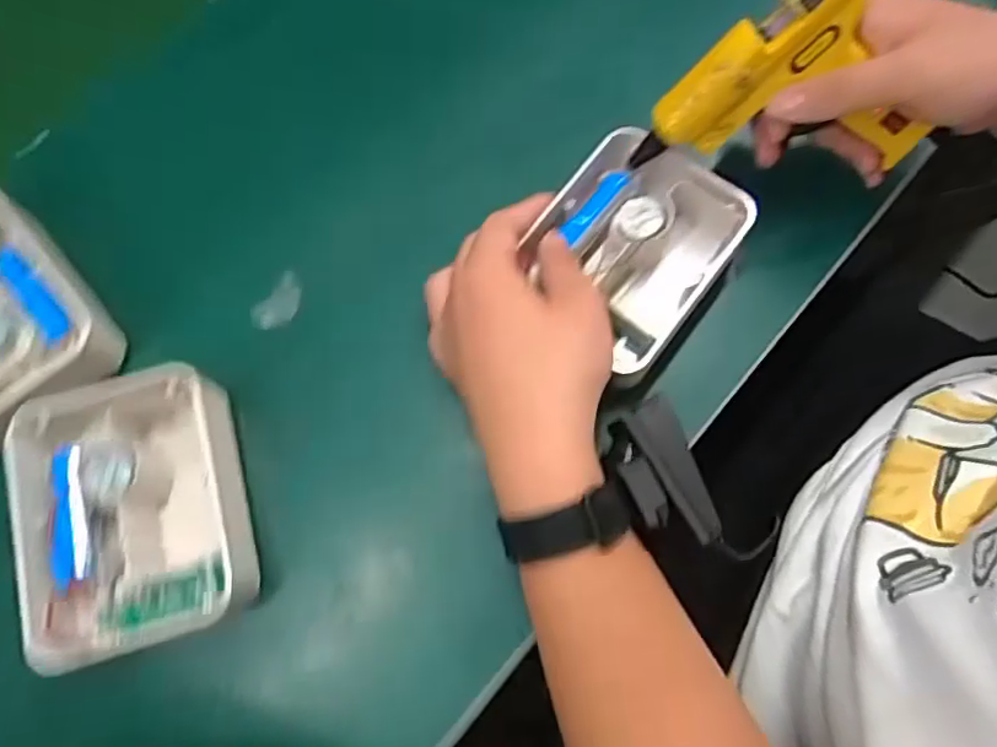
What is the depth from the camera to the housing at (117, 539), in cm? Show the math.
Edge pixels: (101, 382), (148, 648)
Physical size across the view ≈ 14.0 cm
Size in the image = √((148 - 101)² + (648 - 382)²) = 270 px
Focal length ≈ 720 px
Depth = focal length · physical size / size in the image = 720 · 14.0 / 270 = 37.3 cm
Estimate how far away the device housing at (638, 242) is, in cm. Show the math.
Edge pixels: (755, 201), (615, 382)
Physical size across the view ≈ 13.2 cm
Size in the image = √((755 - 615)² + (382 - 201)²) = 229 px
Depth = focal length · physical size / size in the image = 720 · 13.2 / 229 = 41.5 cm
